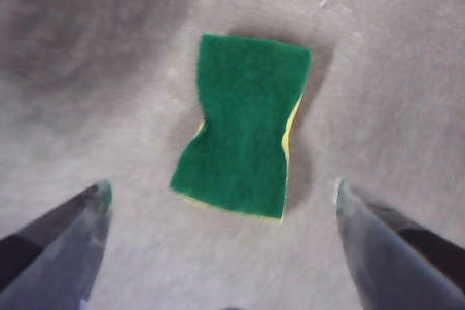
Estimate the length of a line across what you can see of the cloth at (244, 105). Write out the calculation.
Actual span ≈ 9.8 cm
Edges: (224, 209), (258, 39)
Span in pixels = √((258 − 224)² + (209 − 39)²) = 173 px
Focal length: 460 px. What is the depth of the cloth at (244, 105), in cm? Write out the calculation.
Depth = focal length × actual span ÷ span in pixels = 460 × 9.8 ÷ 173 = 26.1 cm
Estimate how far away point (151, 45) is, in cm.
31.7
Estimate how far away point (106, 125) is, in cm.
31.5
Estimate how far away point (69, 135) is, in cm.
31.9
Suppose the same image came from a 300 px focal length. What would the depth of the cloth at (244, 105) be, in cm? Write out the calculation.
Depth = focal length × actual span ÷ span in pixels = 300 × 9.8 ÷ 173 = 17.0 cm
